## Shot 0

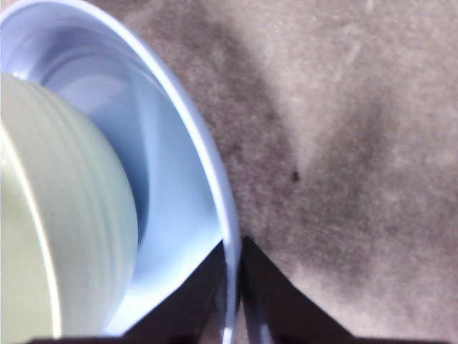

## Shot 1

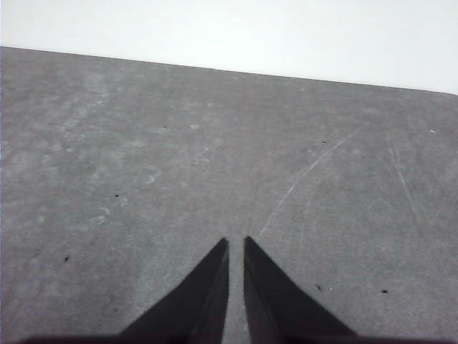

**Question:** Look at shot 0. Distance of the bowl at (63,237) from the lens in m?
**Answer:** ~0.097 meters

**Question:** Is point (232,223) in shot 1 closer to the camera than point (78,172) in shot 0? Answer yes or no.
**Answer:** No

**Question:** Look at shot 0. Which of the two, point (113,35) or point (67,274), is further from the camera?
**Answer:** Point (113,35)

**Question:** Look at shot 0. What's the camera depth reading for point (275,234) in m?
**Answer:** ~0.121 meters

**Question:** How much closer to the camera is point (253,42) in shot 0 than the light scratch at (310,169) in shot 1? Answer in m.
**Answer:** 0.278 meters

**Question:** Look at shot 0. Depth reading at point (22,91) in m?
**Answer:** ~0.106 meters

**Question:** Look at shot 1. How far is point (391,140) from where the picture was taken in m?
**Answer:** ~0.478 meters

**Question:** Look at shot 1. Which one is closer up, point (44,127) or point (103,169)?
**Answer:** Point (103,169)

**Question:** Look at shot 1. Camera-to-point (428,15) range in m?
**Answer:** ~0.604 meters

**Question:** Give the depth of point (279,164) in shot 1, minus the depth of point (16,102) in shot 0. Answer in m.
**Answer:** 0.290 meters

